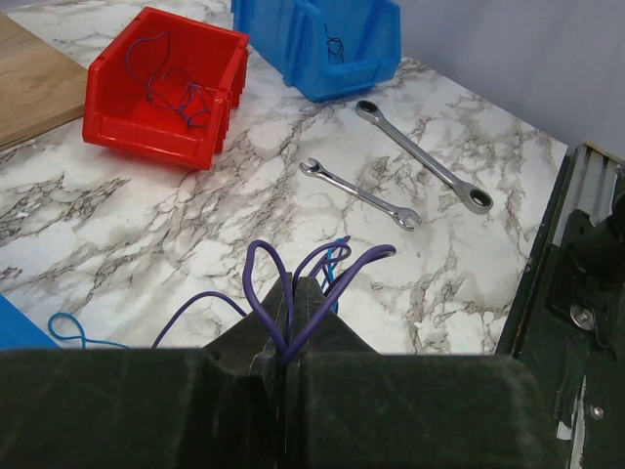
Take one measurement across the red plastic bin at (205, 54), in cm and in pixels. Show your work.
Actual size ≈ 16.8 cm
Edge pixels: (90, 67), (238, 105)
Apparent size = √((238 − 90)² + (105 − 67)²) = 153 px
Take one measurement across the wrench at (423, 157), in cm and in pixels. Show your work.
Actual size ≈ 22.6 cm
Edge pixels: (357, 105), (488, 209)
Apparent size = √((488 − 357)² + (209 − 105)²) = 167 px
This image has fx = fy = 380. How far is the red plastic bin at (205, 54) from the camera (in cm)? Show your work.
Distance = focal length × actual size / apparent size = 380 × 16.8 / 153 = 41.7 cm
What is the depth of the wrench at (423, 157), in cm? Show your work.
Distance = focal length × actual size / apparent size = 380 × 22.6 / 167 = 51.4 cm
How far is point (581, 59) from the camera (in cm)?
58.2
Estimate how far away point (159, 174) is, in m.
0.384
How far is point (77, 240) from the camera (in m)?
0.318
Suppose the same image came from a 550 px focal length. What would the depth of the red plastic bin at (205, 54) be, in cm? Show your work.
Distance = focal length × actual size / apparent size = 550 × 16.8 / 153 = 60.4 cm
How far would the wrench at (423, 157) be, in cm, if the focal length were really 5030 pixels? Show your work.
Distance = focal length × actual size / apparent size = 5030 × 22.6 / 167 = 680.7 cm
